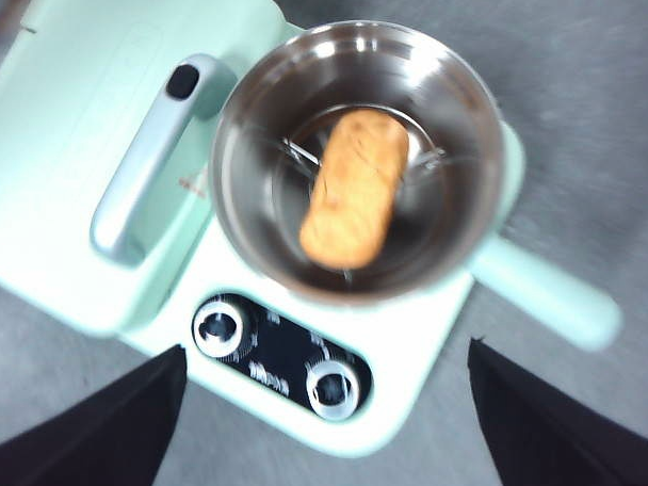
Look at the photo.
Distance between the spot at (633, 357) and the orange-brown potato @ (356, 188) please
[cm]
Roughly 26.5 centimetres in a straight line.
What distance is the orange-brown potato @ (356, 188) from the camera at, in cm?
The orange-brown potato @ (356, 188) sits about 25.0 centimetres away.
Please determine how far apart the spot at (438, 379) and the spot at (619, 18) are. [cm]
Somewhere around 32.0 centimetres.
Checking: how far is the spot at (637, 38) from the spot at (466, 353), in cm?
28.2 centimetres
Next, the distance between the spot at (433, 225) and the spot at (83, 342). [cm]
The distance is about 30.7 centimetres.
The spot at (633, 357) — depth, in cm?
35.7 centimetres.
